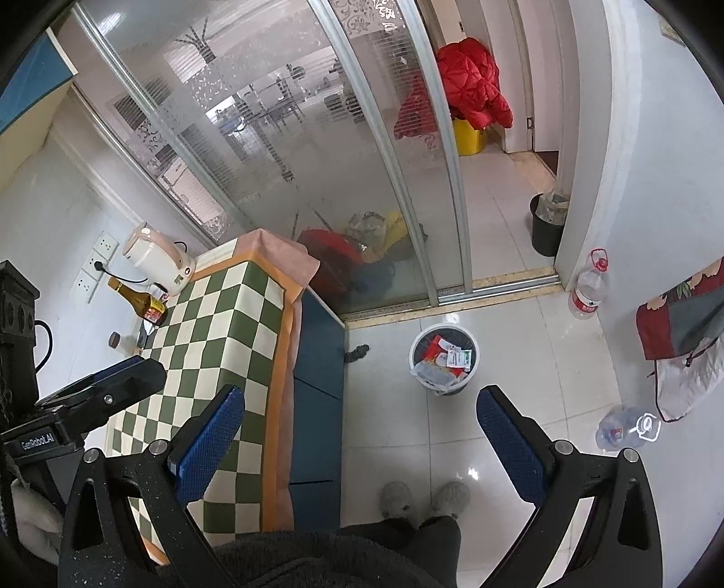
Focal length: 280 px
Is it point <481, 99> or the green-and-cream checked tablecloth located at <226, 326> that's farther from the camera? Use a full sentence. In this photo, of point <481, 99> and the green-and-cream checked tablecloth located at <226, 326>, the more distant one is point <481, 99>.
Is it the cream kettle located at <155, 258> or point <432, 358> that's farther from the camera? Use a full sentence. In this photo, of the cream kettle located at <155, 258> and point <432, 358>, the more distant one is point <432, 358>.
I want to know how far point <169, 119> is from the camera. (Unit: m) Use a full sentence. The distance from the camera to point <169, 119> is 0.52 m.
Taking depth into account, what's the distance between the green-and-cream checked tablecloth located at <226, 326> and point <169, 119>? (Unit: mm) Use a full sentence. The Euclidean distance from the green-and-cream checked tablecloth located at <226, 326> to point <169, 119> measures 638 mm.
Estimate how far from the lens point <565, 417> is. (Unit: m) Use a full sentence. Along the camera's viewing axis, point <565, 417> is 0.85 m out.
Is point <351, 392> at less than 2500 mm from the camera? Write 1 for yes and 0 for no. 1
